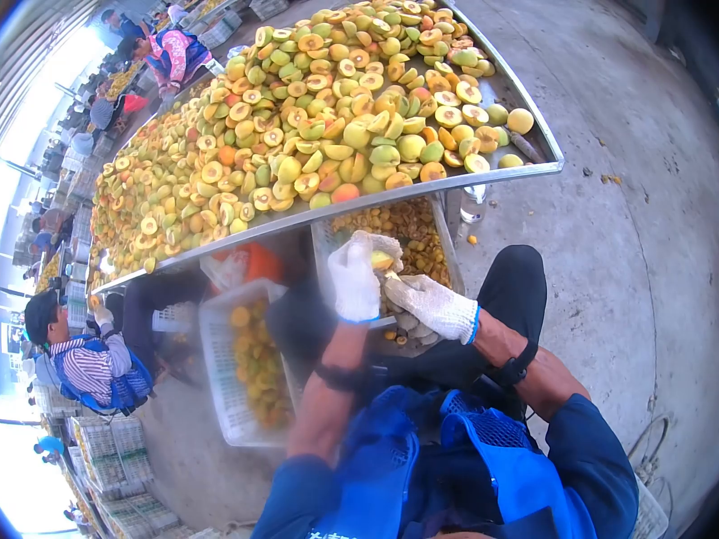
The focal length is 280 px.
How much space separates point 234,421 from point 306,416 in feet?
2.224

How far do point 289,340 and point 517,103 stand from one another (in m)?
0.767

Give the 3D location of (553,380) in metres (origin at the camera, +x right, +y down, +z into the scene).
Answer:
(0.261, 0.147, 0.281)

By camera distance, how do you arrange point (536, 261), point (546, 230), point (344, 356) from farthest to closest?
point (546, 230)
point (536, 261)
point (344, 356)

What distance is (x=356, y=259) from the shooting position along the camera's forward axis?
0.340 meters

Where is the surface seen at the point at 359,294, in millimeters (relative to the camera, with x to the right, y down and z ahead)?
(0, 31, 349)

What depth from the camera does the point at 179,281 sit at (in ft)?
3.816

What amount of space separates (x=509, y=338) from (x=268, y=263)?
796mm

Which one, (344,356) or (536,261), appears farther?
(536,261)

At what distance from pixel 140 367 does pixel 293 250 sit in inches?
33.68

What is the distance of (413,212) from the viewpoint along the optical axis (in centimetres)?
81.2

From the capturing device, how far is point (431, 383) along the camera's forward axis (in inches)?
17.94

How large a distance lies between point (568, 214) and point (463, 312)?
0.732 meters

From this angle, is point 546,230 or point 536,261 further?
point 546,230

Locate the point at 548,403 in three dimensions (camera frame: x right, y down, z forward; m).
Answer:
(0.264, 0.184, 0.284)

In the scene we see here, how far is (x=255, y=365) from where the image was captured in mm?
902

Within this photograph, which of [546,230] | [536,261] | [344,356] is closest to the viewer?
[344,356]

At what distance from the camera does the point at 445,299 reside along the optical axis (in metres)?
0.348

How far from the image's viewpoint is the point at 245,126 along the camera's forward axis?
65.6 cm

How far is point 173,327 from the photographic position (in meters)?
1.128

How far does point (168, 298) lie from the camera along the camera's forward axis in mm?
1079

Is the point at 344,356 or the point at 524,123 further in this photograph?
the point at 524,123

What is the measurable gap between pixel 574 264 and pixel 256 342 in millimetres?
1111
